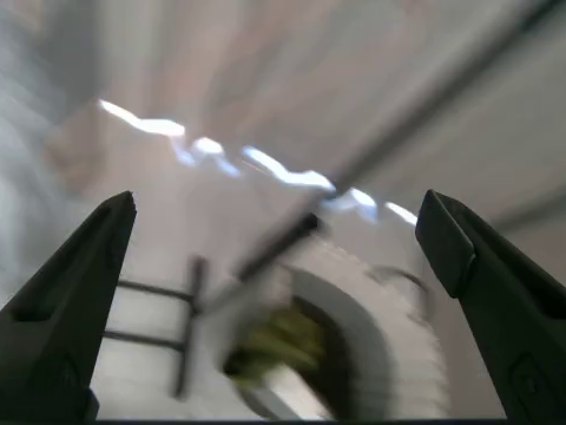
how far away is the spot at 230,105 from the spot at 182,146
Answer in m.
The spot at 182,146 and the spot at 230,105 sit about 0.275 metres from each other.
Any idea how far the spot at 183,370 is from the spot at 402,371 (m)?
The spot at 402,371 lies at a distance from the spot at 183,370 of about 0.578 metres.
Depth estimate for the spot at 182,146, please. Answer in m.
From the viewpoint of this photo, the spot at 182,146 is 1.355 metres away.
